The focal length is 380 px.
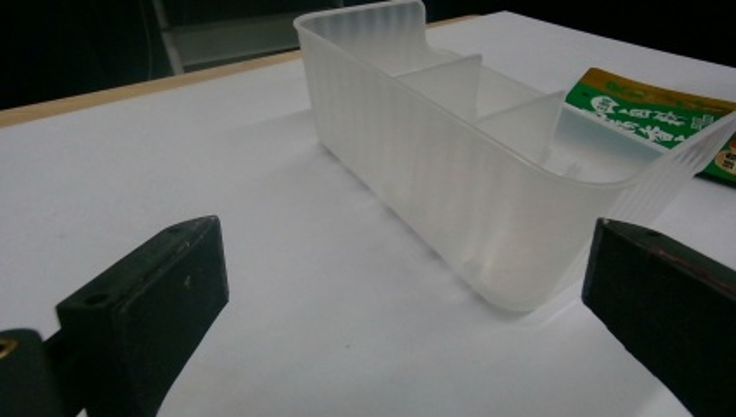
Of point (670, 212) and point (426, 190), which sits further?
point (670, 212)

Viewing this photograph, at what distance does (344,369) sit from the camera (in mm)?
172

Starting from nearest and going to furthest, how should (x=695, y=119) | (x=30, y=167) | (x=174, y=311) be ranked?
(x=174, y=311) → (x=30, y=167) → (x=695, y=119)

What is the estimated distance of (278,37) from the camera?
1.677 m

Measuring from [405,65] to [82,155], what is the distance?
27.4 centimetres

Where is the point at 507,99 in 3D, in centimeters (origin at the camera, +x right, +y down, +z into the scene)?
(10.8, -8.5, 29.2)

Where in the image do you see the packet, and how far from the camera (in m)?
(660, 113), 0.341 m

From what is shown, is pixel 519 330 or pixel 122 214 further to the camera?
pixel 122 214

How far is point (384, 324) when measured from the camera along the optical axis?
19.0 cm

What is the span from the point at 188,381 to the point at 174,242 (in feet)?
0.403

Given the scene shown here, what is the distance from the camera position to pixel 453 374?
171 mm

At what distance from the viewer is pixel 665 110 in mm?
347

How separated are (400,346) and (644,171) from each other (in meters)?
0.124

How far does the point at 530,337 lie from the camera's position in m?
0.185

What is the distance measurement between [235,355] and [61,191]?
0.632 ft

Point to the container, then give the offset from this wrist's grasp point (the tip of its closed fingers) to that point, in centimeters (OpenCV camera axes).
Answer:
[452, 146], offset (2.8, -3.6, 5.7)

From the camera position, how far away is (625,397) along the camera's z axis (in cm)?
16.3

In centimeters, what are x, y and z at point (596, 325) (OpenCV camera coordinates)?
(11.5, 5.9, 18.9)

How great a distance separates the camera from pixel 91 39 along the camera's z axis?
1.330 meters
